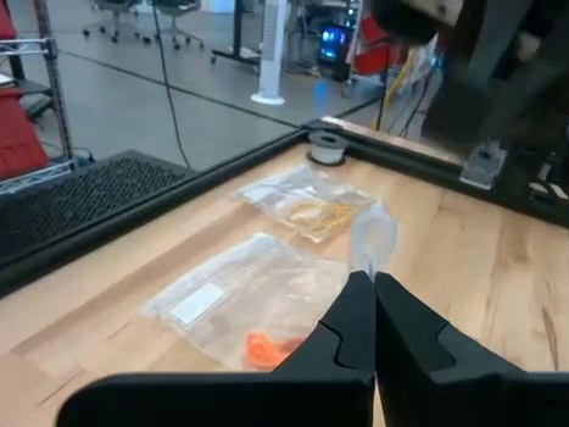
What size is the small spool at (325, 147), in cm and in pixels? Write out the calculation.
Real span ≈ 5.4 cm
Opposite edges: (311, 147), (344, 149)
Apparent span = √((344 - 311)² + (149 - 147)²) = 33 px
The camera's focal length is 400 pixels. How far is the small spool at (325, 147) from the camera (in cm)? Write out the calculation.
Distance from the camera = focal length · real span / apparent span = 400 · 5.4 / 33 = 65.5 cm
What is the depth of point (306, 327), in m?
0.340
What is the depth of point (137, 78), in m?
3.574
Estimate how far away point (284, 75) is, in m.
4.543
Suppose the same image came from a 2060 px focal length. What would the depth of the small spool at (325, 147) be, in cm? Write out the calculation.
Distance from the camera = focal length · real span / apparent span = 2060 · 5.4 / 33 = 337.1 cm
